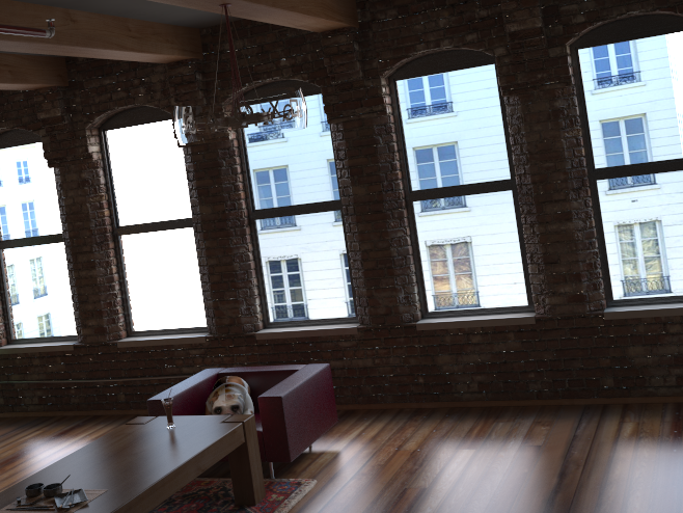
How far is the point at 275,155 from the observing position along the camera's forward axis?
8.02 meters

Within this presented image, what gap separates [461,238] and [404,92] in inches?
50.2

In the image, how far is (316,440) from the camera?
23.5 ft

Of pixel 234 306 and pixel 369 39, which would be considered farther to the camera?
pixel 234 306

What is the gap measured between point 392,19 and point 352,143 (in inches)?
42.0

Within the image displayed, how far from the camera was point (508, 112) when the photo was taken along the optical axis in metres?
7.11

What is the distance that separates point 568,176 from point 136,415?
4485 millimetres

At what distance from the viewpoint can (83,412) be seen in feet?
29.3

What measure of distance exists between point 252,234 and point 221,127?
10.1 ft

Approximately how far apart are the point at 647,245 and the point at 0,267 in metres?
6.19

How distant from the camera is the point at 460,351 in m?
7.47

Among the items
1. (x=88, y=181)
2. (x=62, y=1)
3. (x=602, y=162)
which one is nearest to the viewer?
(x=62, y=1)

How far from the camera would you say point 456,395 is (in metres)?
7.55

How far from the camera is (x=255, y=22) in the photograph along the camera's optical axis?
764 cm

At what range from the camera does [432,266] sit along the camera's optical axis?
763 centimetres

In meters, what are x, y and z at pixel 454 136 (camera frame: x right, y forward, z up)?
(0.91, 7.42, 0.97)

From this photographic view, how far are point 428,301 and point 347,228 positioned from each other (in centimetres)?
90

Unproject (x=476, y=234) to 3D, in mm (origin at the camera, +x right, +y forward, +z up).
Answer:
(1086, 7454, 184)

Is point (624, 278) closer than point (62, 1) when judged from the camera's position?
No

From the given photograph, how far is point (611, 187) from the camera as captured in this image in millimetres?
7022

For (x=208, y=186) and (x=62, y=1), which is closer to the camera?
(x=62, y=1)

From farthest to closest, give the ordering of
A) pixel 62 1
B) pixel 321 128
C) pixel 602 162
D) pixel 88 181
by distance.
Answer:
1. pixel 88 181
2. pixel 321 128
3. pixel 602 162
4. pixel 62 1

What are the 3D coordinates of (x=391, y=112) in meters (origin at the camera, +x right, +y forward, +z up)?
(0.41, 7.49, 1.18)
